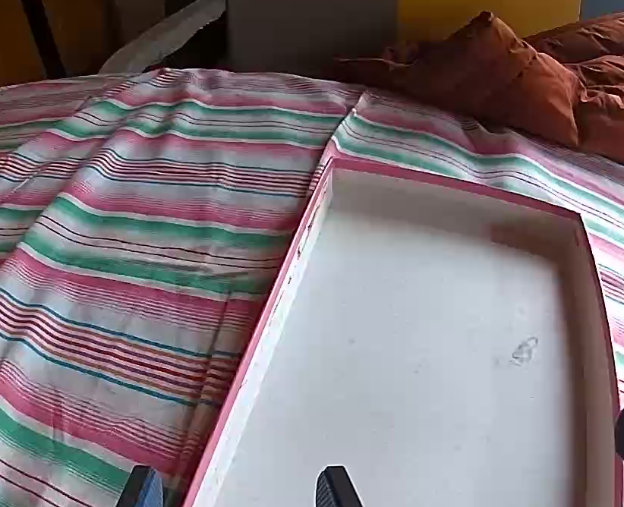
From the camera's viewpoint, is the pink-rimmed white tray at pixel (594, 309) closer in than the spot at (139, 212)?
Yes.
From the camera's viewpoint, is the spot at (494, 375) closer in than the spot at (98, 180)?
Yes.
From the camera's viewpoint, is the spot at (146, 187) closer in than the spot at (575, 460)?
No.
